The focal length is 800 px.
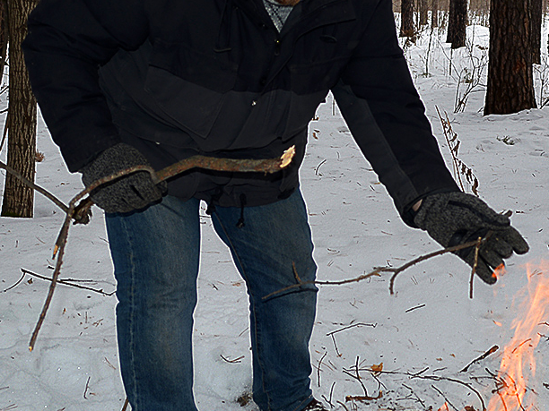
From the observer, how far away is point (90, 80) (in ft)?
7.47

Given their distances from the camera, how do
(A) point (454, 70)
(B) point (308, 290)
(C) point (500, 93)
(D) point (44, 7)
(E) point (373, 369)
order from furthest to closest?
(A) point (454, 70)
(C) point (500, 93)
(E) point (373, 369)
(B) point (308, 290)
(D) point (44, 7)

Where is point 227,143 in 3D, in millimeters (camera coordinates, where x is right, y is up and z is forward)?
(-139, 186, 2410)

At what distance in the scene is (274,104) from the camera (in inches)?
93.9

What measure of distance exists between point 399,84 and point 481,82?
9.22 meters

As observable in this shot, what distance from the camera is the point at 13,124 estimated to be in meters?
5.03

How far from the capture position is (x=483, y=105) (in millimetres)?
9547

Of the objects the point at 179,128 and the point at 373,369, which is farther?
the point at 373,369

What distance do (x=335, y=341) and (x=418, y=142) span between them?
1.43m

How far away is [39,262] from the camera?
14.4 feet

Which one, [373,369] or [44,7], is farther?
[373,369]

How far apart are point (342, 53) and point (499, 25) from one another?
6755 mm

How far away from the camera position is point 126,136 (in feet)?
8.01

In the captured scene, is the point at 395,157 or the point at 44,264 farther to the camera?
the point at 44,264

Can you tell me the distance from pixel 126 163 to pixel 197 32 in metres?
0.42

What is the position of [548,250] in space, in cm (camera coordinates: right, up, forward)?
(156, -25, 442)

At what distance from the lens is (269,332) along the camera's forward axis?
108 inches

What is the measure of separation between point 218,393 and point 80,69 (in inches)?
60.9

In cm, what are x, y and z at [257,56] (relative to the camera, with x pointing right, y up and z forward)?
(-5, 43, 230)

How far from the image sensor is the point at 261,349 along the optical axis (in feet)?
9.12

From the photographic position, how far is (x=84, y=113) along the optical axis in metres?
2.23

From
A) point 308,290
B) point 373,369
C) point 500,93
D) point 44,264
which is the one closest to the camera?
point 308,290

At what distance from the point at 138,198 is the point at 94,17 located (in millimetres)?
527
